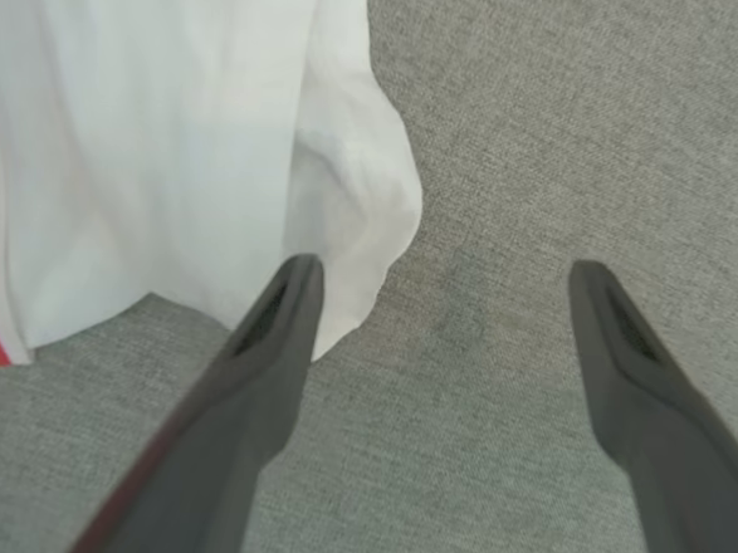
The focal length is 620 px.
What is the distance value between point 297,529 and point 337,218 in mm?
82

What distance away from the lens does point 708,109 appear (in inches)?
6.15

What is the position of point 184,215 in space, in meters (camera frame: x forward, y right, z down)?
(0.141, -0.041, -0.014)

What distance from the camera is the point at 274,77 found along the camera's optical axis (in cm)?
13.6

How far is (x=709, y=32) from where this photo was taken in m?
0.153

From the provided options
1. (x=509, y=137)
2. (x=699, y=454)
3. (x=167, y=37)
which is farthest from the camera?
(x=509, y=137)

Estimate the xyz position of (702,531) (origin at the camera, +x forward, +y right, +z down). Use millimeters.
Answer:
(63, 34, 26)

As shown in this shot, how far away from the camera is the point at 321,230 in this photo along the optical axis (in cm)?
14.6

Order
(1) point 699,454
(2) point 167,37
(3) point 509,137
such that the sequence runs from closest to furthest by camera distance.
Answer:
(1) point 699,454 → (2) point 167,37 → (3) point 509,137

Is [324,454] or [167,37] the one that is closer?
[167,37]

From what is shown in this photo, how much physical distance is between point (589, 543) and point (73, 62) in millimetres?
179

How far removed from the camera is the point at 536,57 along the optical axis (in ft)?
0.489

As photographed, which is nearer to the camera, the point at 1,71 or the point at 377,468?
the point at 1,71

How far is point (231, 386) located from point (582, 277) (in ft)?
0.192

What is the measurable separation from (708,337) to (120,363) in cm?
15.5

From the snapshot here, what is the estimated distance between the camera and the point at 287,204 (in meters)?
0.145

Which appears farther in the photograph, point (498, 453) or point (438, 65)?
point (498, 453)

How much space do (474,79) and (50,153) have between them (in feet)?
0.327

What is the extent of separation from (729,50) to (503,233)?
0.264ft

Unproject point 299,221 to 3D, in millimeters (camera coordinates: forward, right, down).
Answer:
(146, -16, -13)

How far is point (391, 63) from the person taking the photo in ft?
0.480

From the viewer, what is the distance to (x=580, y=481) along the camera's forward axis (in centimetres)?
17.1

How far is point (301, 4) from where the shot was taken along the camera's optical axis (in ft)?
0.444
